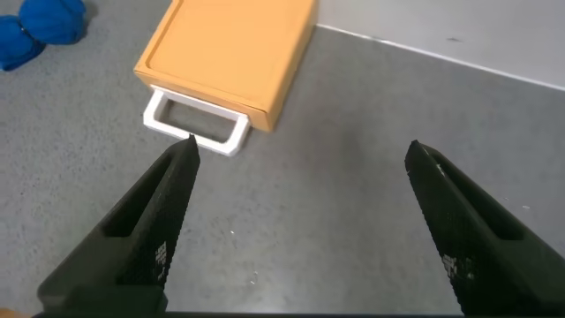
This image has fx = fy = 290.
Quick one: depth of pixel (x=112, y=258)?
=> The depth is 68 mm.
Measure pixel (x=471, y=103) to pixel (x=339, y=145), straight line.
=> That's roughly 213 mm.
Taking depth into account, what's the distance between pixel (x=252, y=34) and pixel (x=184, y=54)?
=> Around 98 mm.
